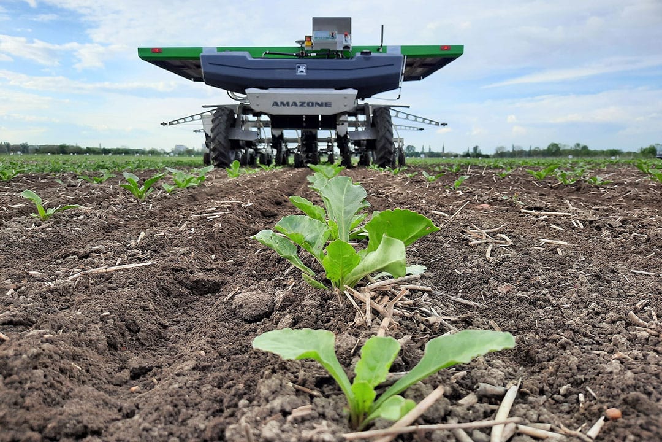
Q1. which is bigger between the green leaf @ <449, 355> and the green leafy plant @ <380, 364>
Use a full sentence.
A1. Comparing the green leaf @ <449, 355> and the green leafy plant @ <380, 364>, the one that measures more along its longest axis is the green leafy plant.

Q2. Give an estimate of the distance between the green leaf @ <449, 355> and the green leafy plant @ <380, 364>. Use a full sentence.
A2. The distance separating the green leaf @ <449, 355> and the green leafy plant @ <380, 364> is roughly 4.1 cm.

